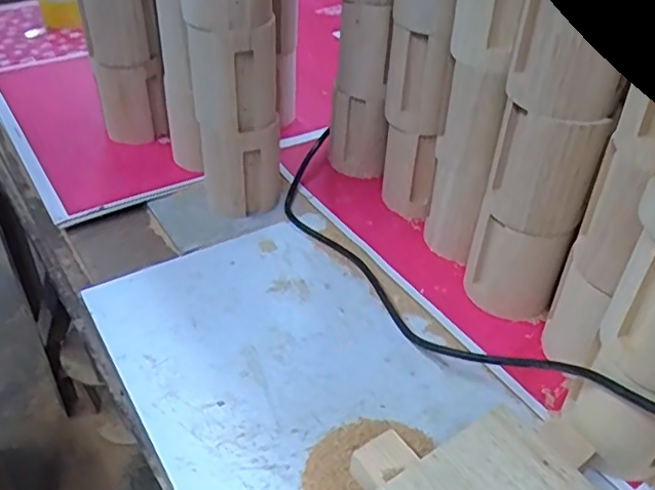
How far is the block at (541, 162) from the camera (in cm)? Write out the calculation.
Edge pixels: (560, 119), (531, 235)
Real size ≈ 9.2 cm
Apparent size = √((560 - 531)² + (235 - 119)²) = 120 px
Focal length ≈ 620 px
Depth = focal length · real size / apparent size = 620 · 9.2 / 120 = 47.5 cm
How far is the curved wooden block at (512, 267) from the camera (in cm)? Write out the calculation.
Edge pixels: (523, 232), (501, 318)
Real size ≈ 7.9 cm
Apparent size = √((523 - 501)² + (318 - 232)²) = 89 px
Depth = focal length · real size / apparent size = 620 · 7.9 / 89 = 55.0 cm
